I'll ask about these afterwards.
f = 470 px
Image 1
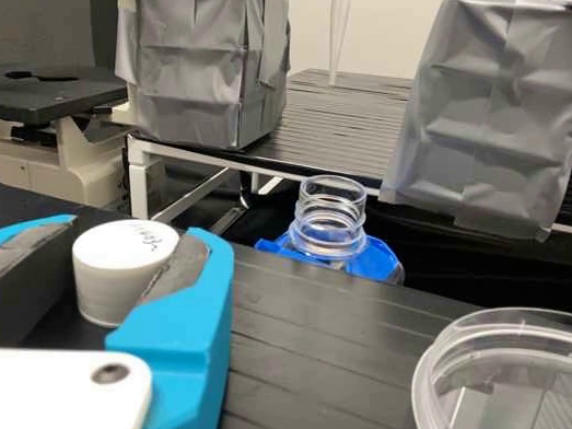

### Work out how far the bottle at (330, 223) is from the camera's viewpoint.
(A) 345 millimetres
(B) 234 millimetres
B

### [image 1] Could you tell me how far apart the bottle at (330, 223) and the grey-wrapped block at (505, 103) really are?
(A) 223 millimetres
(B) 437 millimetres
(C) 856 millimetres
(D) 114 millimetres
D

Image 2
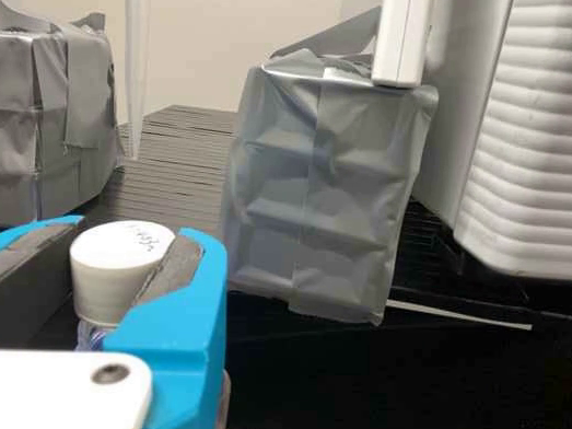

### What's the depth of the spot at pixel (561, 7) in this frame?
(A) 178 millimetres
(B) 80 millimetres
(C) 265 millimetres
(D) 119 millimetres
A

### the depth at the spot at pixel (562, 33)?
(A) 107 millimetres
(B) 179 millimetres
B

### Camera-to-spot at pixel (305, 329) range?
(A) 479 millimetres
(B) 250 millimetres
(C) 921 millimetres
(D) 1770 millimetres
A

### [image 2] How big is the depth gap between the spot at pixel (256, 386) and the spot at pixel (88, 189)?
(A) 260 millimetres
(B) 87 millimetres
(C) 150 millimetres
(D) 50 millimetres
B

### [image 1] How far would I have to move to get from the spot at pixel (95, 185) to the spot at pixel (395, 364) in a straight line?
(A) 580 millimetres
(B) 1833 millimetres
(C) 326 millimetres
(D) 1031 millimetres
C

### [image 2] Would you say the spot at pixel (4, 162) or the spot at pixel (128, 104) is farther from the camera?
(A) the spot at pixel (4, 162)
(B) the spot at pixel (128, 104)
A

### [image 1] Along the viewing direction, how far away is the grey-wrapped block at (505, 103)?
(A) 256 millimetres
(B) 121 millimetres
A

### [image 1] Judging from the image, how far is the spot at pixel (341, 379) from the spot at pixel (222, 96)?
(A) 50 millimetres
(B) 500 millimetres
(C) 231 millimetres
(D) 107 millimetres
C

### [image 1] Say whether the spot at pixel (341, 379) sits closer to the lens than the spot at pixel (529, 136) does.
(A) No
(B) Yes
B

